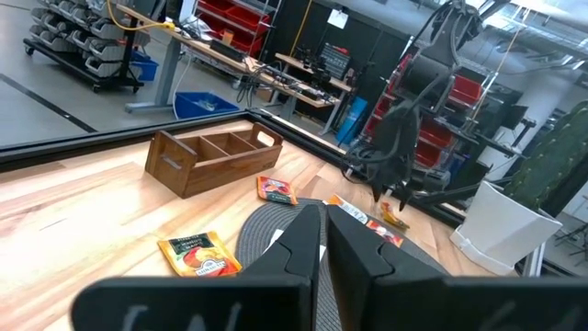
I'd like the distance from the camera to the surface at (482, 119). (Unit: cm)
Estimated at 387.4 centimeters.
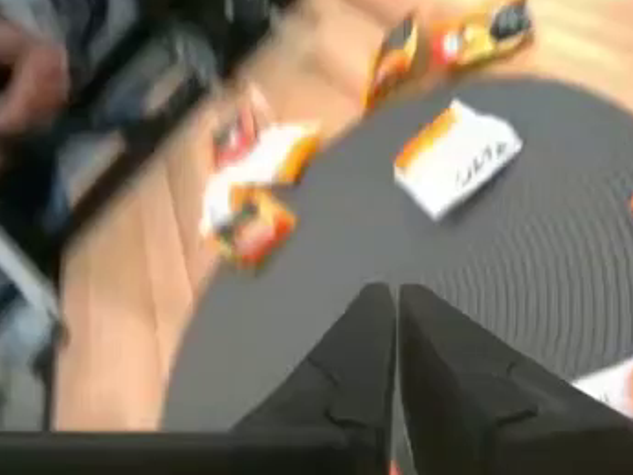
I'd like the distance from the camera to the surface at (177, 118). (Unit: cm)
Estimated at 73.9 centimeters.
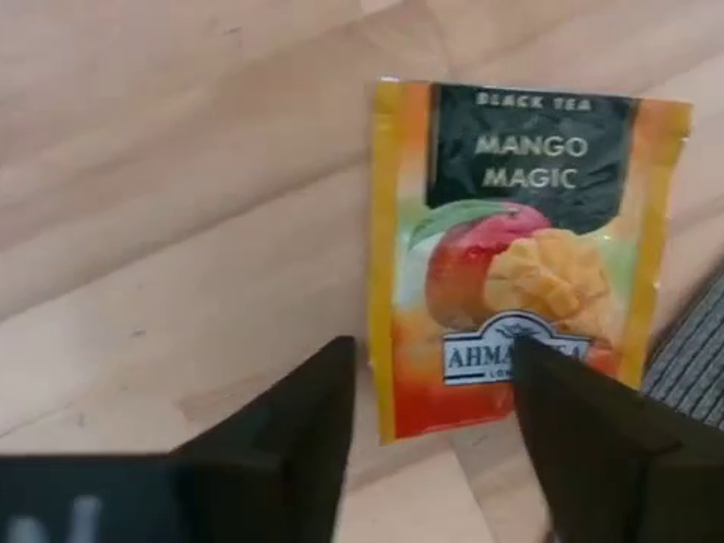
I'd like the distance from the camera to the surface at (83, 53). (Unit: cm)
Estimated at 8.4 centimeters.
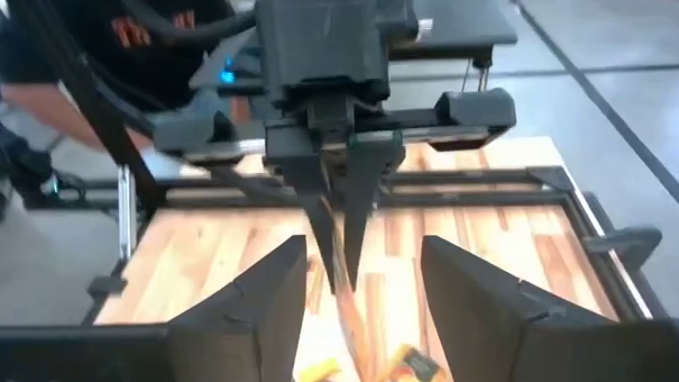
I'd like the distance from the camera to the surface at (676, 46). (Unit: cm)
Estimated at 260.9 centimeters.
